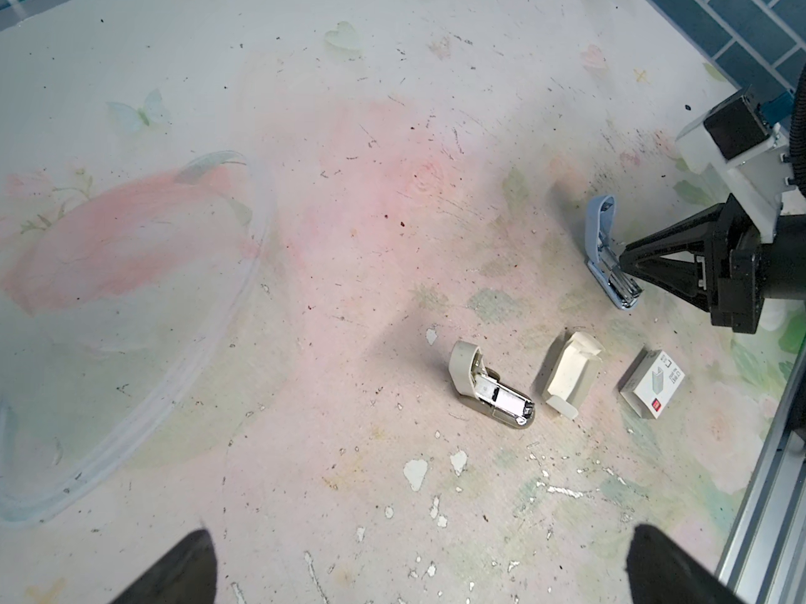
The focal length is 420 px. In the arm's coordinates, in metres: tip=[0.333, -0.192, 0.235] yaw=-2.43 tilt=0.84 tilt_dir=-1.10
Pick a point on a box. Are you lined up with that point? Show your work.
Box: pixel (658, 375)
Where the gripper would land if it went straight down: (335, 489)
Gap right in the picture ≈ 0.280 m
Gap up in the picture ≈ 0.082 m
Picture right, in the arm's axes = (cos(yaw), sin(yaw)) = (cos(-2.43), sin(-2.43)) = (-0.757, -0.653)
Picture up, in the arm's axes = (-sin(yaw), cos(yaw)) = (0.653, -0.757)
Move = gap right · picture right + gap up · picture up = 0.280 · (-0.757, -0.653) + 0.082 · (0.653, -0.757) = (-0.158, -0.245) m
Goal = tip + move = (0.333, -0.192) + (-0.158, -0.245) = (0.175, -0.437) m
Length of the move = √((-0.158)² + (-0.245)²) = 0.292 m
Lined up (within 0.02 m)? 0.292 ≥ 0.02, so no
